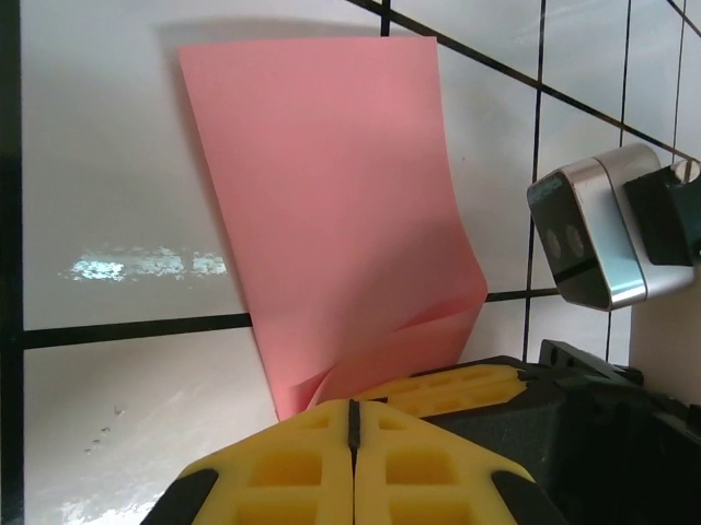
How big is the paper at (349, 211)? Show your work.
Physical span: about 11.5 cm
Opposite edges: (304, 39), (393, 379)
Span in the image = sqrt((393 - 304)^2 + (379 - 39)^2) = 351 px
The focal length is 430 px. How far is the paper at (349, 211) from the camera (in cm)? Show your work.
Depth = focal length * physical span / span in the image = 430 * 11.5 / 351 = 14.1 cm
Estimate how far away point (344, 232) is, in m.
0.139
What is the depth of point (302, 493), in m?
0.059
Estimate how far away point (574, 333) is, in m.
0.244
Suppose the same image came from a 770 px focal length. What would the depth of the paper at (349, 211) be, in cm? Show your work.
Depth = focal length * physical span / span in the image = 770 * 11.5 / 351 = 25.2 cm
